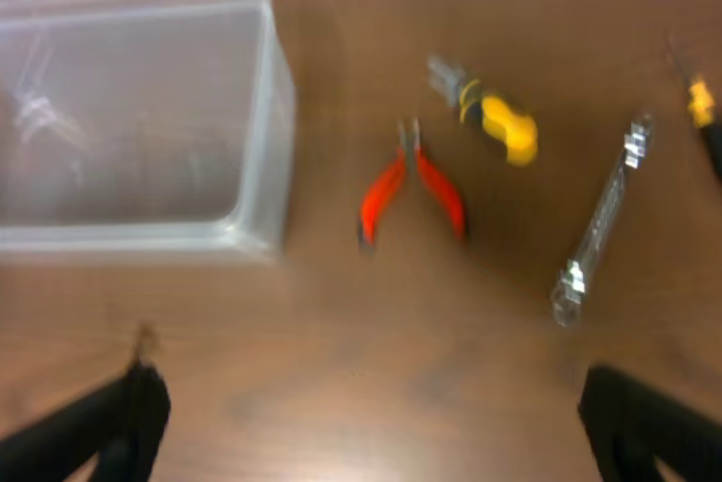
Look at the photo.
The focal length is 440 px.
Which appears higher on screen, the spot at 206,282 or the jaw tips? The spot at 206,282.
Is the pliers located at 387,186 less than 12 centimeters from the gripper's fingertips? No.
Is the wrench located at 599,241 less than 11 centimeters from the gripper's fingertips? No.
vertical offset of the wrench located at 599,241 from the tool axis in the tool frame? 6.3 centimeters down.
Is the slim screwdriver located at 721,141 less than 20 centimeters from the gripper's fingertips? No.
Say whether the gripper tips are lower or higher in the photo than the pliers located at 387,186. Lower.
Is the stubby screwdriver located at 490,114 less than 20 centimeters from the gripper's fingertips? No.
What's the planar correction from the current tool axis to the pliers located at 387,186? 1.2 centimeters right and 3.7 centimeters down.
